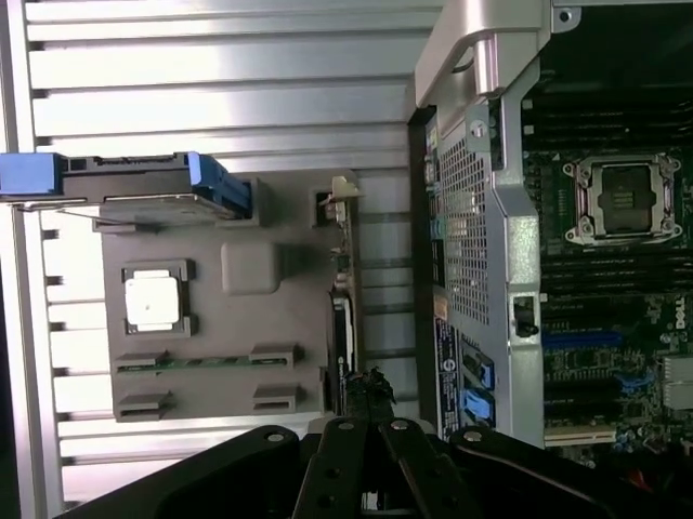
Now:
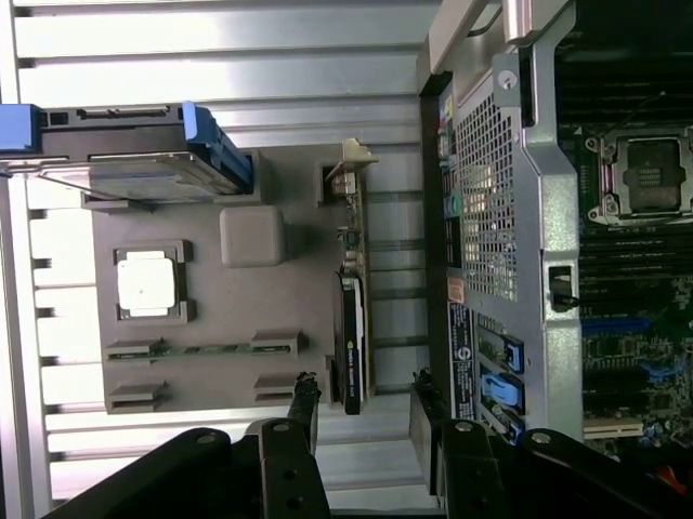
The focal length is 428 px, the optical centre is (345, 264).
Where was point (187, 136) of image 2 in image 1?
[192, 182]
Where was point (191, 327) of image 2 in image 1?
[193, 340]
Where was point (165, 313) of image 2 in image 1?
[169, 327]
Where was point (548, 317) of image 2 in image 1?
[513, 342]
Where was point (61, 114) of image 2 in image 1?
[80, 160]
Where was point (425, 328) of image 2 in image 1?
[412, 340]
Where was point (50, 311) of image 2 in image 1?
[62, 325]
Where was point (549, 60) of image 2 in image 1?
[515, 110]
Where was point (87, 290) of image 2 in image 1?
[96, 305]
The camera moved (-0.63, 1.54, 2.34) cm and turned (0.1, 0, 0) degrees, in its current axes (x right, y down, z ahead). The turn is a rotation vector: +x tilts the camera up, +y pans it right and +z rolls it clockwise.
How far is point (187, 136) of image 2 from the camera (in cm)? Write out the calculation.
In image 1: (192, 182)
Lens distortion: small
With the camera's turn undone = (192, 182) rotated by (-0.1, 0, 0) degrees = (192, 183)
Disparity in y = 183 − 136 = 47 px
Pixels from centre = 183 − 264 = -81 px
Depth = (focal length × move down − pixels from centre × move ahead) / disparity = (428 × 1.54 − (-81) × 2.34) / 47 = (659.12 − (-189.54)) / 47 = 848.66 / 47 = 18.1 cm
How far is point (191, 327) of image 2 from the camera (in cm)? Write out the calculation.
In image 1: (193, 340)
Lens distortion: small
With the camera's turn undone = (193, 340) rotated by (-0.1, 0, 0) degrees = (193, 341)
Disparity in y = 341 − 327 = 14 px
Pixels from centre = 341 − 264 = 77 px
Depth = (focal length × move down − pixels from centre × move ahead) / disparity = (428 × 1.54 − 77 × 2.34) / 14 = (659.12 − 180.18) / 14 = 478.94 / 14 = 34.2 cm
